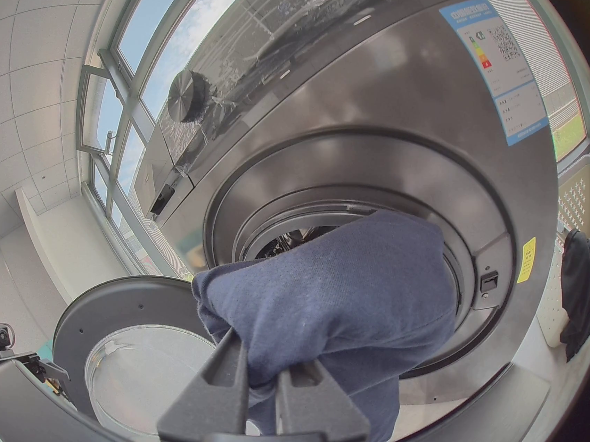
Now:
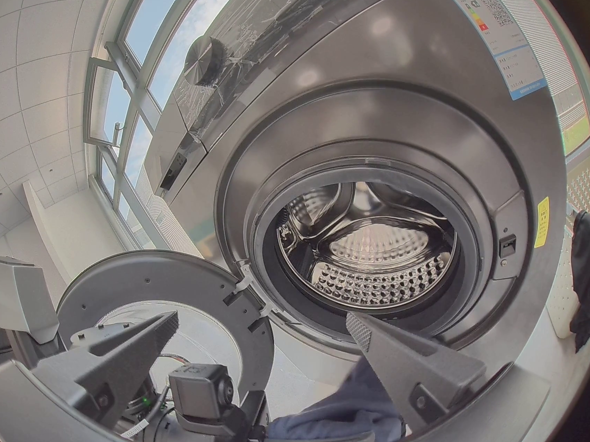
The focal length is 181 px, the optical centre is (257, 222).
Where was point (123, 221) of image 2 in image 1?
[116, 228]
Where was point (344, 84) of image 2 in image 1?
[326, 131]
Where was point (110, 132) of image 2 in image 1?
[102, 139]
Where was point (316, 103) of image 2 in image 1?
[298, 149]
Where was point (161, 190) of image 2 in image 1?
[151, 214]
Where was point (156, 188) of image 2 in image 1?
[147, 212]
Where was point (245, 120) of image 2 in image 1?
[229, 160]
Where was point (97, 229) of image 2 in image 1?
[90, 237]
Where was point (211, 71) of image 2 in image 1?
[195, 106]
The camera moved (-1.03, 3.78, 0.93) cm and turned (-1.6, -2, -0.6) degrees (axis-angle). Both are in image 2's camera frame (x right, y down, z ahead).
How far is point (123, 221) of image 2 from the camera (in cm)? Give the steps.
Match in image 1: (116, 228)
Lens distortion: too large to triangulate
Depth by eye ≈ 327.7 cm
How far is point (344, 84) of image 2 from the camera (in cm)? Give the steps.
Match in image 1: (326, 131)
Lens distortion: too large to triangulate
Depth by eye ≈ 11.9 cm
